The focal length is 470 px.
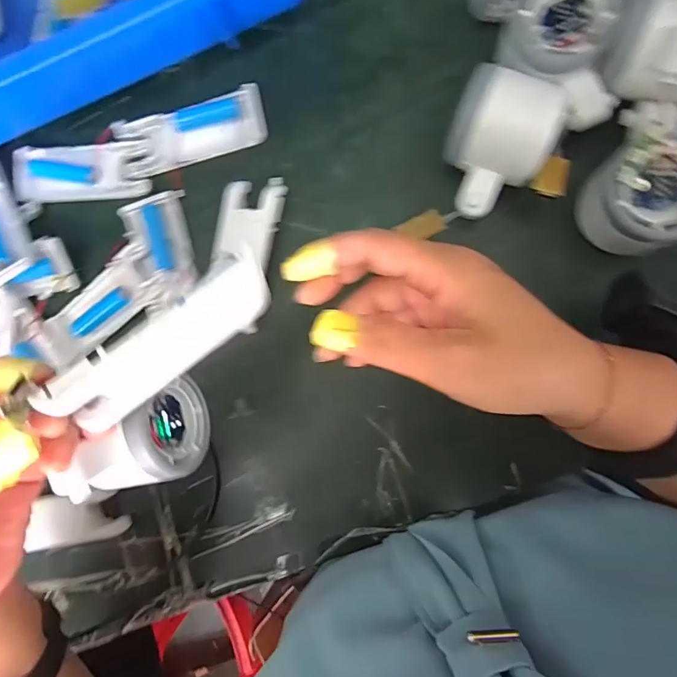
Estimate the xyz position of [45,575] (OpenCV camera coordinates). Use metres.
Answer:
(-0.232, 0.188, 0.372)

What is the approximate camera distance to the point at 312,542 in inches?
13.46

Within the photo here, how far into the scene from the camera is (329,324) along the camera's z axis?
0.685ft

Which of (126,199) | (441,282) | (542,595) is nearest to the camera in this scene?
(441,282)

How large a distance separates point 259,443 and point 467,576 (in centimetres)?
16.6

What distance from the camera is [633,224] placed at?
0.262 m

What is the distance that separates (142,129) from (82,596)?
14.29 inches

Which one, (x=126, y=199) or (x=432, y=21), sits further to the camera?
(x=126, y=199)

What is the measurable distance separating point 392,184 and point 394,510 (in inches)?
9.06

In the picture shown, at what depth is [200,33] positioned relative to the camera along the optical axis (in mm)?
323

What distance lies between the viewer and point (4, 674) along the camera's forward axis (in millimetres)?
224

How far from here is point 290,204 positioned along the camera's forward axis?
1.105ft

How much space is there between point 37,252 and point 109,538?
0.220m

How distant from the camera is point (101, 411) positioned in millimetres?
206

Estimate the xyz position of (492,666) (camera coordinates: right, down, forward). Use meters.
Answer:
(0.068, 0.145, 0.211)

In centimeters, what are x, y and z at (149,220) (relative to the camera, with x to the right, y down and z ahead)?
(-13.9, -8.7, 34.5)

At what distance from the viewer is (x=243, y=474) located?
1.146 ft

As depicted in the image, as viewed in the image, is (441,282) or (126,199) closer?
(441,282)

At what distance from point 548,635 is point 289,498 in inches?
7.20

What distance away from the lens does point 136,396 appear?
0.208 m

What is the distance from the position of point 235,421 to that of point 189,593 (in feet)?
0.442

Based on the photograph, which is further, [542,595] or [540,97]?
[540,97]

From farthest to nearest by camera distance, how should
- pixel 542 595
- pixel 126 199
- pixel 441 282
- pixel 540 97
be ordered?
pixel 126 199 > pixel 540 97 > pixel 542 595 > pixel 441 282
